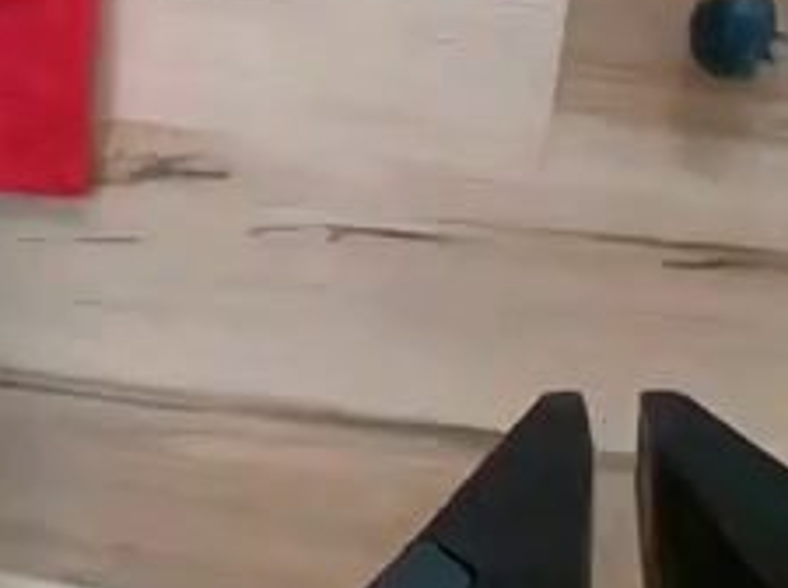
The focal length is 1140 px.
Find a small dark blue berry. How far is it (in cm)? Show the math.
Pixel: (740, 19)
Opposite edges: (691, 29), (779, 29)
Size in pixels = 779 − 691 = 88 px
Physical size ≈ 1.3 cm
Depth = focal length × physical size ÷ size in pixels = 1140 × 1.3 ÷ 88 = 16.8 cm
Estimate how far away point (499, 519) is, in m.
0.077
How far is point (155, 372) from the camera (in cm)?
20.8
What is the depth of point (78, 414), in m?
0.210
